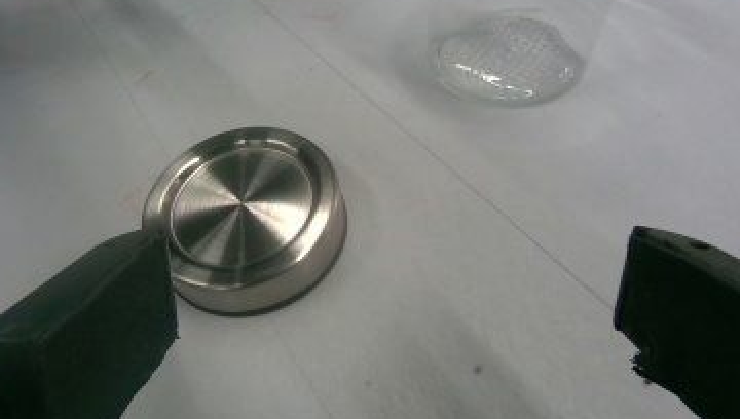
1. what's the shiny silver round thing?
It looks like a brushed metal lid.
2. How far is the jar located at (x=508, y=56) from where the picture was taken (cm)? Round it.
approx. 22 cm
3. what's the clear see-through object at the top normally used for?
It looks like a clear container, normally used for holding or storing things.
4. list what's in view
Round metal lid, clear container, black gripper fingers, white surface
